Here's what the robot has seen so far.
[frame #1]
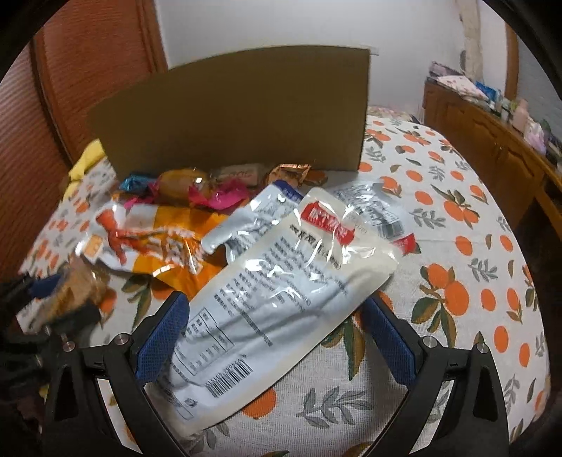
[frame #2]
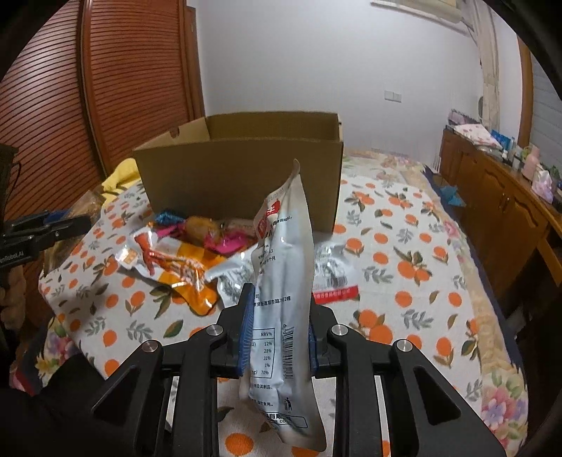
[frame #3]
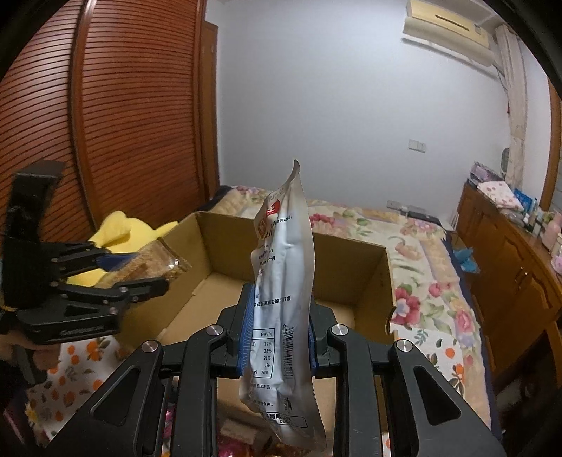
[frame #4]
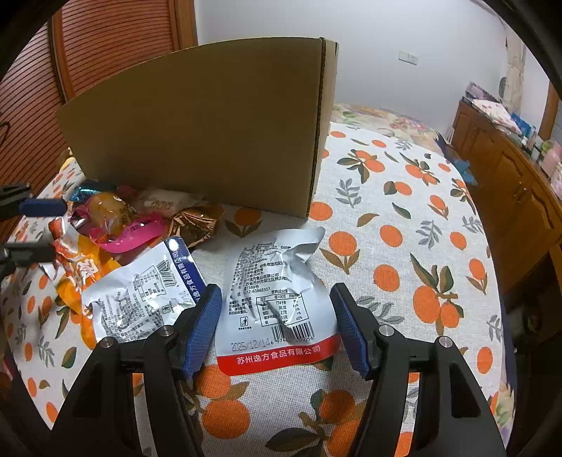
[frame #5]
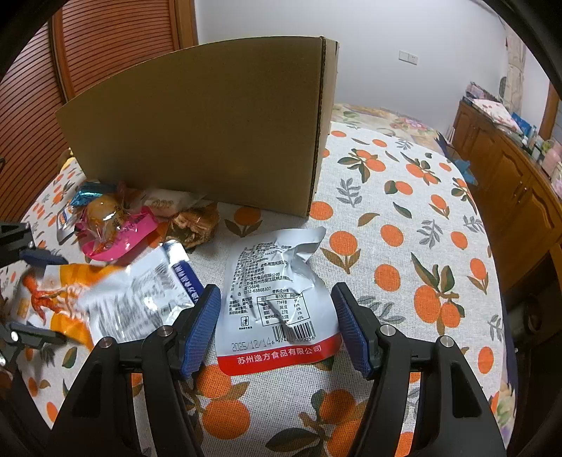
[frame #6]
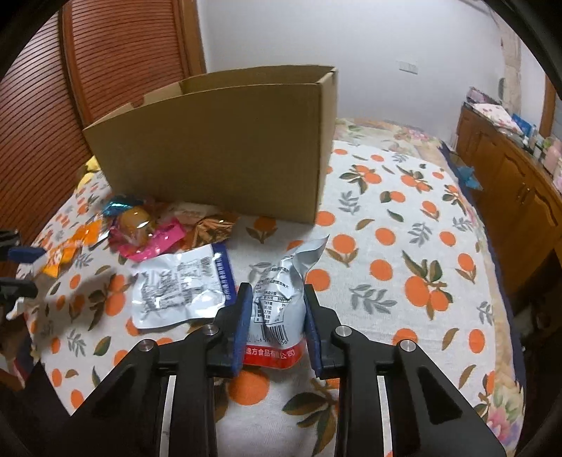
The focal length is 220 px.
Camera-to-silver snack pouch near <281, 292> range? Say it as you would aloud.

eleven centimetres

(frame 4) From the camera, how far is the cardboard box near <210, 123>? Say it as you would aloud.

eleven centimetres

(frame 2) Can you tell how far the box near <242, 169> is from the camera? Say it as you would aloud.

twenty-five centimetres

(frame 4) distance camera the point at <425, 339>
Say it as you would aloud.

ten centimetres

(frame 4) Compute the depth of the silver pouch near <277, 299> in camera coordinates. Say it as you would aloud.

eleven centimetres

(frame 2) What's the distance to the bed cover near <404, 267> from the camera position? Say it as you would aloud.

twenty-two centimetres

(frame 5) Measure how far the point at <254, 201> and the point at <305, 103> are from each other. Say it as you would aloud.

nine centimetres

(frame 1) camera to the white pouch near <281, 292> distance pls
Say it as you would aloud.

eleven centimetres

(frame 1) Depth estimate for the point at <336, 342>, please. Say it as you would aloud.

ten centimetres

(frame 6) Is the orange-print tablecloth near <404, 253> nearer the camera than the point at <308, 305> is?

no

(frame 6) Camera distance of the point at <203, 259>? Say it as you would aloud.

sixteen centimetres

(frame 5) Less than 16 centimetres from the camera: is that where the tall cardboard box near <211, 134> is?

yes

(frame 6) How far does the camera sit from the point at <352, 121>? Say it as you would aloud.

one hundred fourteen centimetres

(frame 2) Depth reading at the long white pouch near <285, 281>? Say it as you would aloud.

nine centimetres

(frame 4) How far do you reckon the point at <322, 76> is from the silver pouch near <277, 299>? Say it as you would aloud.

eleven centimetres

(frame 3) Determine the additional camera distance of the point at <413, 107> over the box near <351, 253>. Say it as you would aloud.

one hundred five centimetres

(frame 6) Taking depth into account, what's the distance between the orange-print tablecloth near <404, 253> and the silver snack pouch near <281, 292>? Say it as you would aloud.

twelve centimetres

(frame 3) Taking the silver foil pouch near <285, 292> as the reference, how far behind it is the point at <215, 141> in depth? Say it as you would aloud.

one hundred ninety-one centimetres

